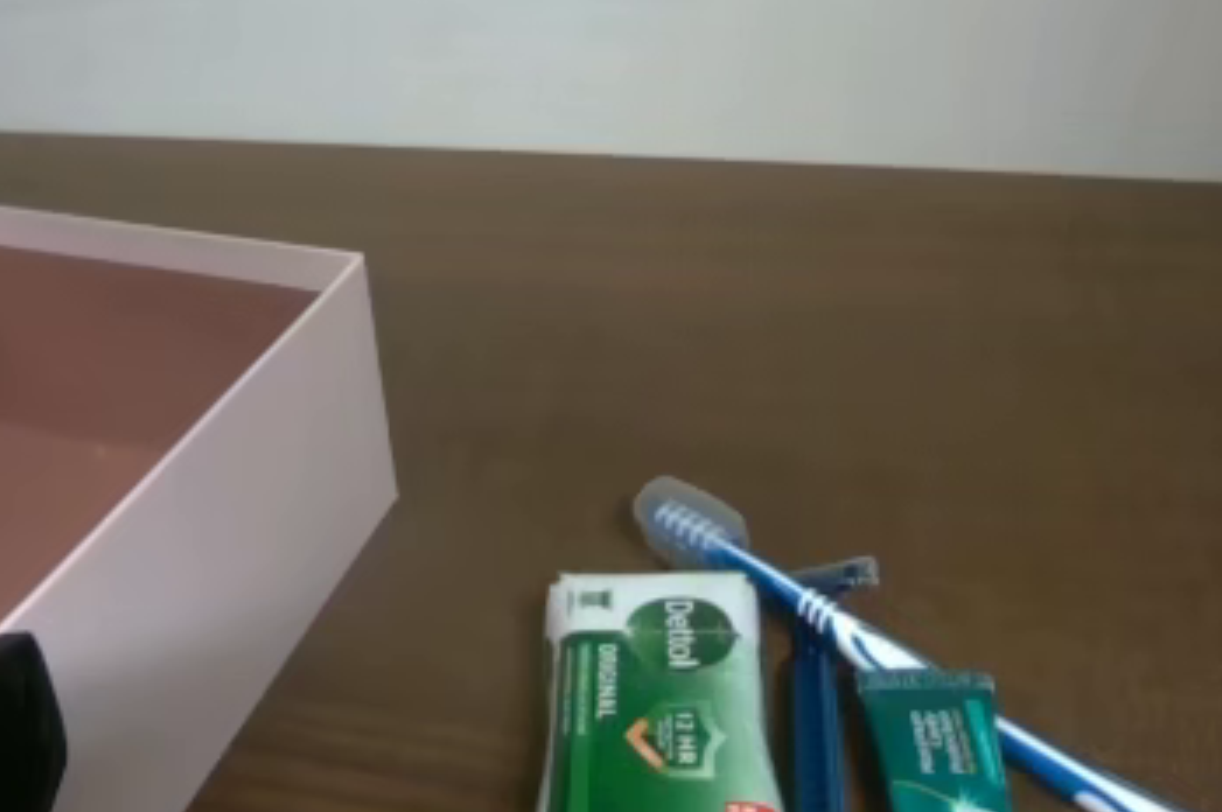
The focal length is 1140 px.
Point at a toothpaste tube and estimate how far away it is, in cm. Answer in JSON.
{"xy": [929, 705], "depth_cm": 28.1}
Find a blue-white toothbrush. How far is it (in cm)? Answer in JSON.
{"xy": [695, 530], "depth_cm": 33.3}
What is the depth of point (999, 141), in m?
0.60
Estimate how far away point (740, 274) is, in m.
0.52
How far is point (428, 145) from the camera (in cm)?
65.2
